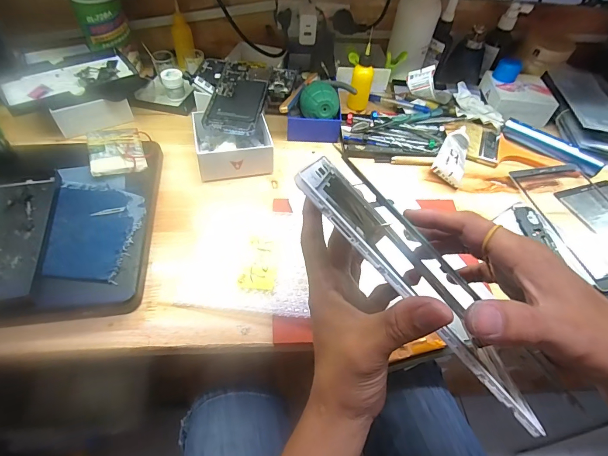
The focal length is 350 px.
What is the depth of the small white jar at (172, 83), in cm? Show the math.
Endpoints: (172, 68), (172, 99)
Actual size: about 5.2 cm
Size in the image = 99 - 68 = 31 px
Depth = focal length * actual size / size in the image = 350 * 5.2 / 31 = 58.7 cm
